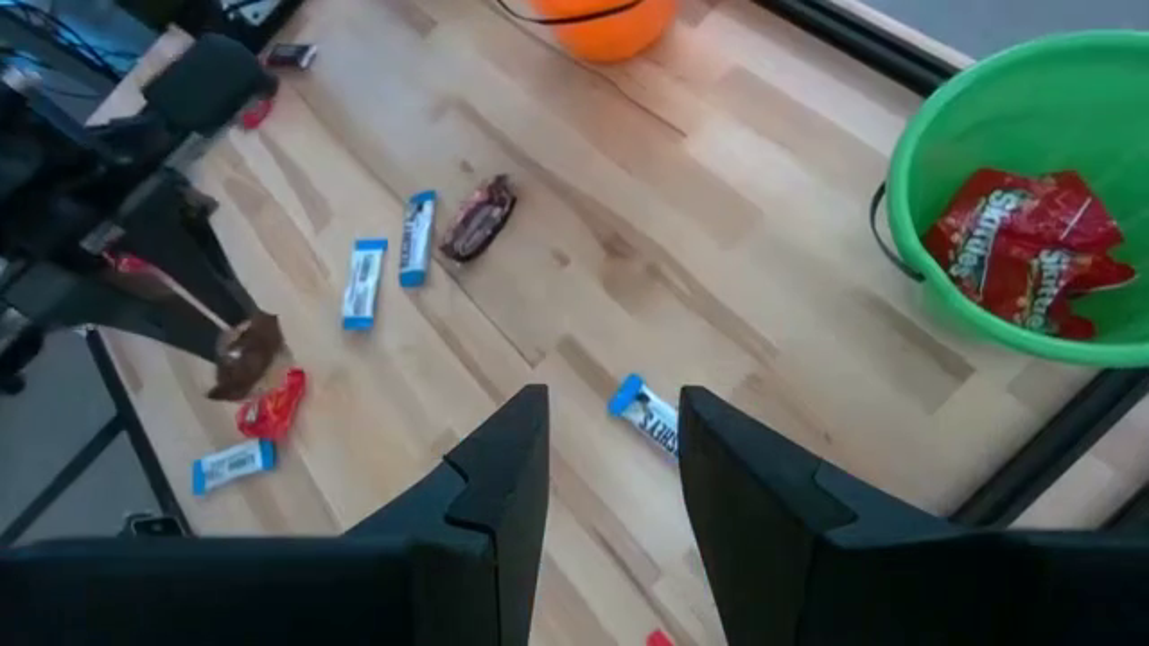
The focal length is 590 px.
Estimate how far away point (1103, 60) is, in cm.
29.8
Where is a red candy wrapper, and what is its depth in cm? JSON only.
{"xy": [264, 415], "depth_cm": 54.4}
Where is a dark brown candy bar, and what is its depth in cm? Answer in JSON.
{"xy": [485, 214], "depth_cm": 53.4}
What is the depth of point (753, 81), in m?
0.502
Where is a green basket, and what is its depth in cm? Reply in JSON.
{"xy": [1038, 113], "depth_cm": 33.3}
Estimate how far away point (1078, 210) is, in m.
0.339
